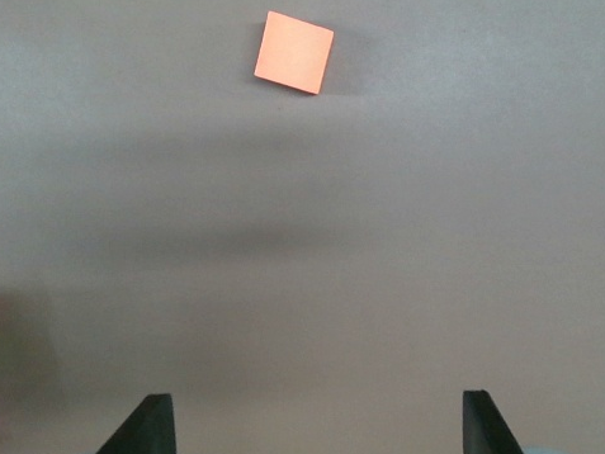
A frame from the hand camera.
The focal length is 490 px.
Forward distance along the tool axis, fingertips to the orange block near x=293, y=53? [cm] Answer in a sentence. The along-axis distance from the fingertips to the orange block near x=293, y=53 works out to 31.4 centimeters.
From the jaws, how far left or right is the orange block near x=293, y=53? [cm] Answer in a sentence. Compared with the fingertips, the orange block near x=293, y=53 sits off to the side by 4.0 centimeters left.
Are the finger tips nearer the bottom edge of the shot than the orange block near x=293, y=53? Yes.
